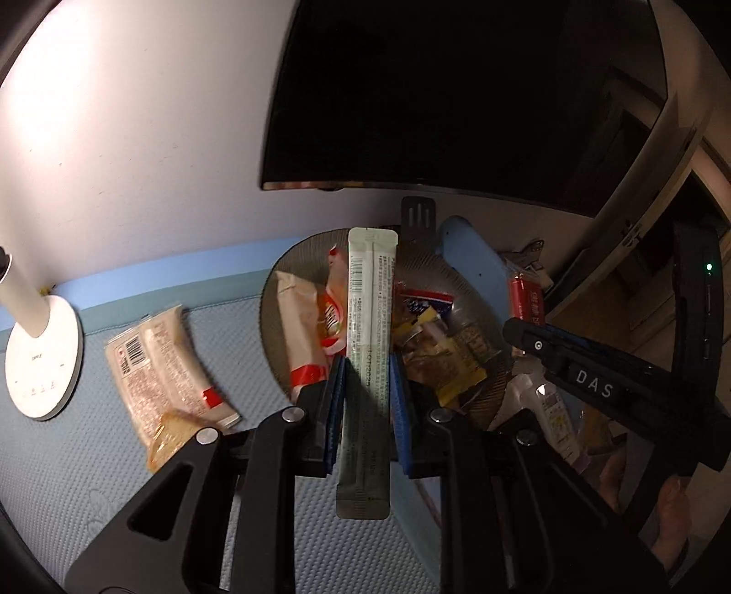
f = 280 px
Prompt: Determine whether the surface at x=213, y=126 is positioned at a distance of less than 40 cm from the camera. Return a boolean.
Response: true

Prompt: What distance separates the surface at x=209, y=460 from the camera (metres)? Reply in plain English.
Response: From where the picture was taken, the surface at x=209, y=460 is about 0.055 m away.

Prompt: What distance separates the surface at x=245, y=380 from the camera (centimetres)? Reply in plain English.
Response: From the viewpoint of this photo, the surface at x=245, y=380 is 23.2 cm away.

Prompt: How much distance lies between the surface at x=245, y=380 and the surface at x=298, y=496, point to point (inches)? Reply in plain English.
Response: The actual distance between the surface at x=245, y=380 and the surface at x=298, y=496 is close to 4.5 in.

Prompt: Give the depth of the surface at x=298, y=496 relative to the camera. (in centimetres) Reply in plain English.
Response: The camera is separated from the surface at x=298, y=496 by 18.4 cm.

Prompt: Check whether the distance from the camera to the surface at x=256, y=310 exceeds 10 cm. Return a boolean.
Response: true

